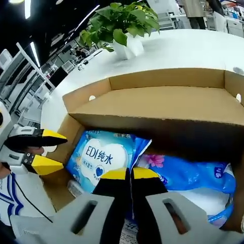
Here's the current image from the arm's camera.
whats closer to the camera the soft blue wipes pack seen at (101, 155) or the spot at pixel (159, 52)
The soft blue wipes pack seen at (101, 155).
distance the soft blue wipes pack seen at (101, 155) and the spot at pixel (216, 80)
25 centimetres.
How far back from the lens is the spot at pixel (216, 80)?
13 centimetres.
